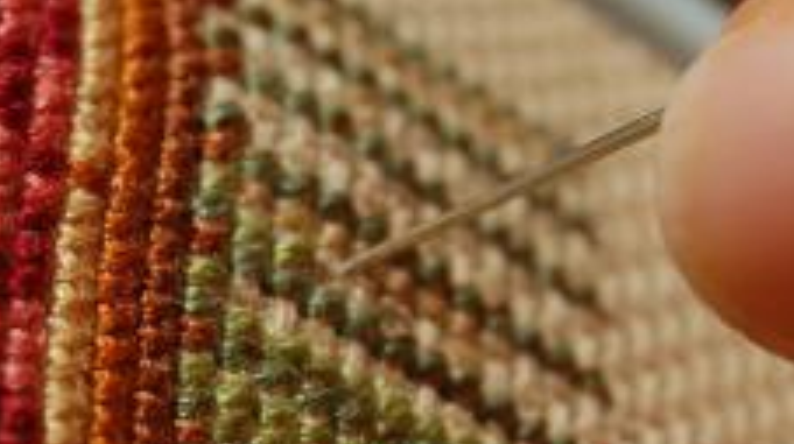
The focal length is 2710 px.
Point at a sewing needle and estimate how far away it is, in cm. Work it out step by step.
Location: (512, 190)
Edge pixels: (341, 274), (659, 117)
Apparent size = √((659 − 341)² + (274 − 117)²) = 355 px
Physical size ≈ 1.5 cm
Depth = focal length × physical size ÷ apparent size = 2710 × 1.5 ÷ 355 = 11.5 cm
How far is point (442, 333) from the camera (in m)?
0.115
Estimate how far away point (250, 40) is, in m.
0.117
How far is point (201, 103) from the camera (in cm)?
11.2
